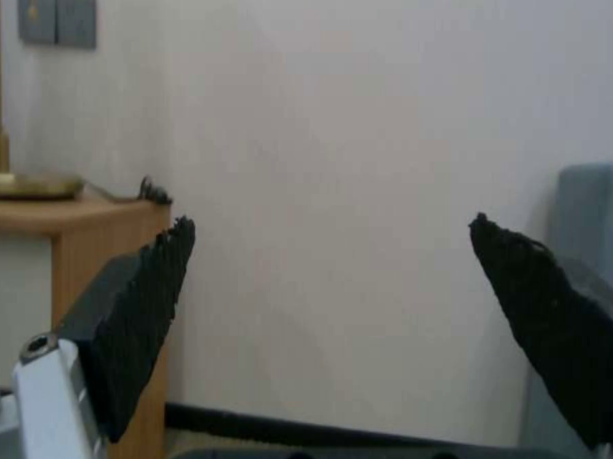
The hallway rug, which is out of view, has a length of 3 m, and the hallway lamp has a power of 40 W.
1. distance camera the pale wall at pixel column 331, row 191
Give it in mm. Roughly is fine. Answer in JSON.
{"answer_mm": 743}
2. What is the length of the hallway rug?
3 m
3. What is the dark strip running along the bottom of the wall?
It is a skirting board.
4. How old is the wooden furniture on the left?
I can't tell from the photo.
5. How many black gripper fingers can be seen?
There are two black gripper fingers.
